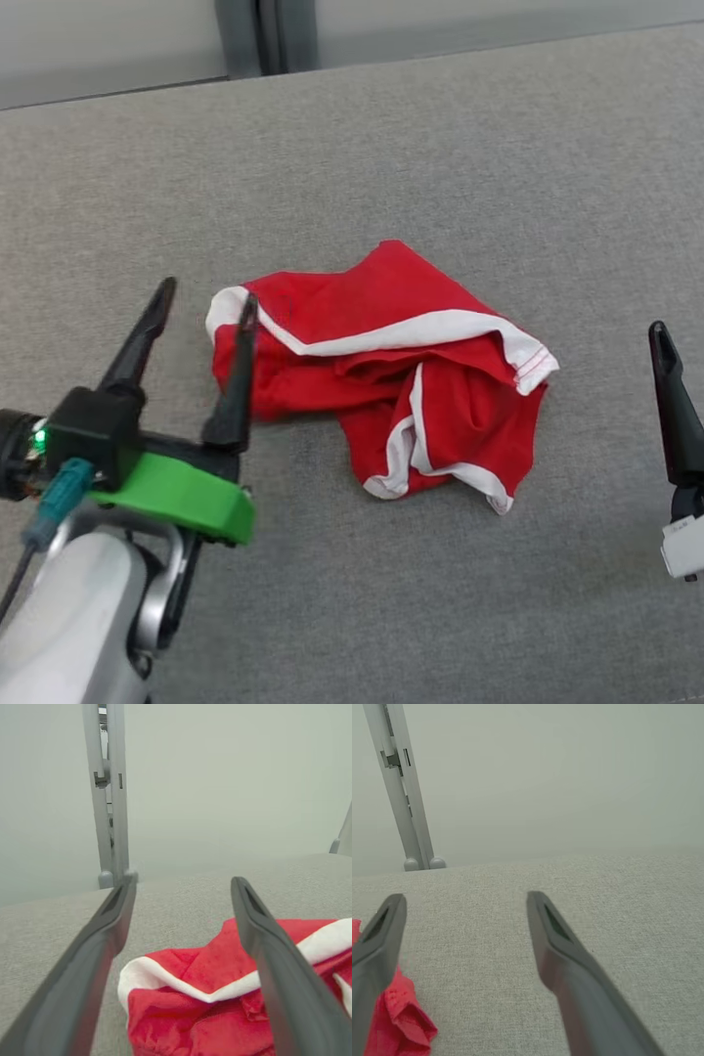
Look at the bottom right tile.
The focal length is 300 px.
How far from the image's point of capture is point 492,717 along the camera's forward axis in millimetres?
582

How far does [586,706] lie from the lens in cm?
59.8

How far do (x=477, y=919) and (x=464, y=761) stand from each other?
1.385 feet

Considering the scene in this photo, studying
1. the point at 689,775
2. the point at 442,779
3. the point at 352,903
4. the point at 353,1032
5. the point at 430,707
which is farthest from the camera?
the point at 689,775

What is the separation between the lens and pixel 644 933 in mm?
306

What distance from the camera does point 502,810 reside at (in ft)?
2.24

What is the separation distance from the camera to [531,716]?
0.59 meters

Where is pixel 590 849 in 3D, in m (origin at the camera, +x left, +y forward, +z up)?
(-0.140, 0.759, 0.070)

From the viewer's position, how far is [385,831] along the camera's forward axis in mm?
685

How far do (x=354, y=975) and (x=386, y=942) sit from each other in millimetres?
14

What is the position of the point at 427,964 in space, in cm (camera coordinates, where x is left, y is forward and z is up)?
(9.0, 26.5, -7.8)

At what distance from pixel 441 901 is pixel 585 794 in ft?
1.48

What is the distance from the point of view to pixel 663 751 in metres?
0.66

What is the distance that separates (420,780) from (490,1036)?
565 mm

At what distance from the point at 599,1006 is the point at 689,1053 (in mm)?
181

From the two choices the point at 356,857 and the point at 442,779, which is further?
the point at 356,857

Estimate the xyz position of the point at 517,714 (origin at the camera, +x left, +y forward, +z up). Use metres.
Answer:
(0.018, 0.587, 0.316)

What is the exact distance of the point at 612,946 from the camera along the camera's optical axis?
291 millimetres

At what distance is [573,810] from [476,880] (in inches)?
14.93

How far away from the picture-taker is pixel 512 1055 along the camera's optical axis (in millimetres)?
205

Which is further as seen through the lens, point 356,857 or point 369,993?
point 356,857

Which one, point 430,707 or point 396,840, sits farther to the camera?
point 396,840

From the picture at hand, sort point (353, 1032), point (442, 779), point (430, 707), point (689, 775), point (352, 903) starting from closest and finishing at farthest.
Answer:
point (353, 1032) < point (352, 903) < point (430, 707) < point (442, 779) < point (689, 775)
